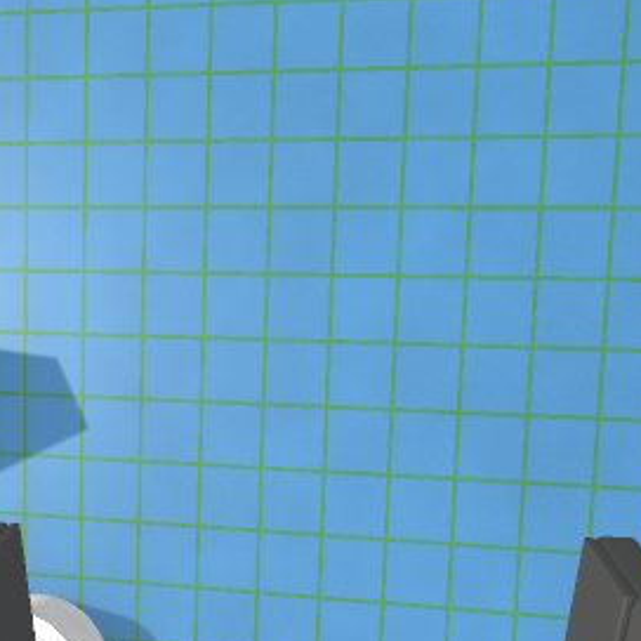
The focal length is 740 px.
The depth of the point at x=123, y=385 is 20.1 centimetres.
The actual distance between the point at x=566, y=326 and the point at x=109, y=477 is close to 12.6 centimetres.
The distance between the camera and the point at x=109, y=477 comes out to 19.9 centimetres.
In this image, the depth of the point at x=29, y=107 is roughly 21.2 centimetres.
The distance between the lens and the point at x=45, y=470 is 20.2 centimetres.
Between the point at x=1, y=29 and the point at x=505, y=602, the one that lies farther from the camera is the point at x=1, y=29.
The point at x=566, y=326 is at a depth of 18.6 centimetres.
